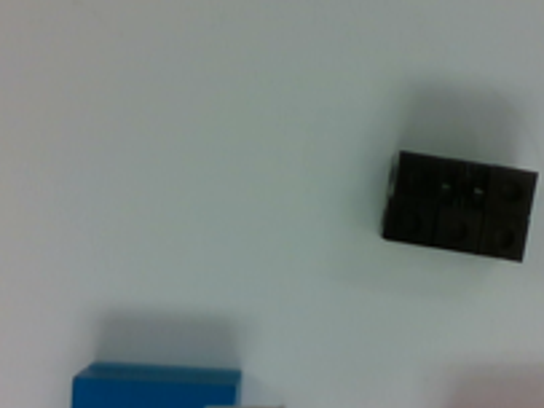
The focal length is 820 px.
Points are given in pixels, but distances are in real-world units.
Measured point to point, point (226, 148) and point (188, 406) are 4.6 in apart.
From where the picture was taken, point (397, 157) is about 13.5 in away.
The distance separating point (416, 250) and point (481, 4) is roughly 4.6 in.
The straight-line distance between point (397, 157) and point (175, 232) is 4.3 in.
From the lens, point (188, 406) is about 13.5 in away.
